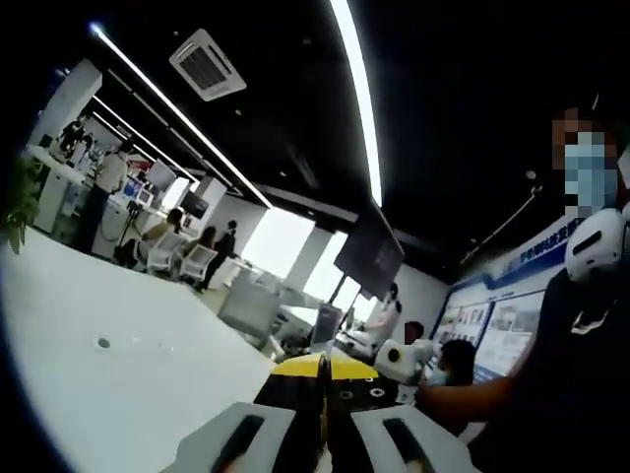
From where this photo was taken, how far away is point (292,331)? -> That's 2201 millimetres.
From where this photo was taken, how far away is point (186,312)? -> That's 782 millimetres.
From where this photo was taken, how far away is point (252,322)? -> That's 1514 millimetres.
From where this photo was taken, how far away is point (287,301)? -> That's 4155 millimetres.
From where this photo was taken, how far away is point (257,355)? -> That's 818 millimetres.
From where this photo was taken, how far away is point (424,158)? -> That's 2052 millimetres.
